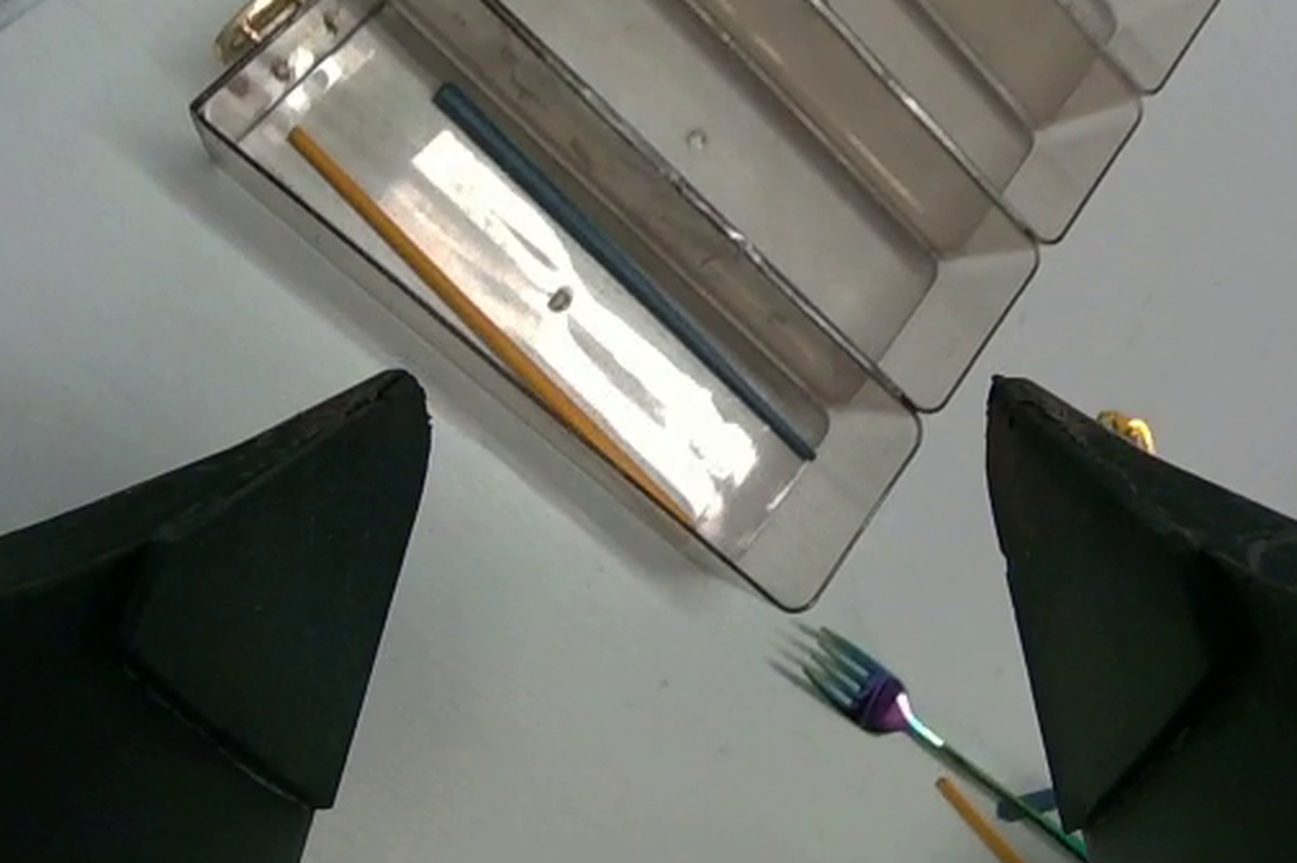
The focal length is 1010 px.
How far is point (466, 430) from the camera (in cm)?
33.4
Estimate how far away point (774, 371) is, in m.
0.379
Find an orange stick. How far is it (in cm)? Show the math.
Pixel: (401, 242)
Endpoints: (292, 135), (669, 513)
Size in pixels = sqrt((669 - 292)^2 + (513 - 135)^2) = 534 px
Real size: about 17.2 cm
Distance = focal length * real size / size in pixels = 1010 * 17.2 / 534 = 32.5 cm
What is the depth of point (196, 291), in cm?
30.4
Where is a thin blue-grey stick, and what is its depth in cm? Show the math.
Pixel: (453, 101)
Endpoints: (438, 87), (810, 460)
Size in pixels = sqrt((810 - 438)^2 + (460 - 87)^2) = 527 px
Real size: about 18.9 cm
Distance = focal length * real size / size in pixels = 1010 * 18.9 / 527 = 36.2 cm
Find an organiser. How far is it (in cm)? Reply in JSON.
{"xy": [702, 114], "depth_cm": 37.6}
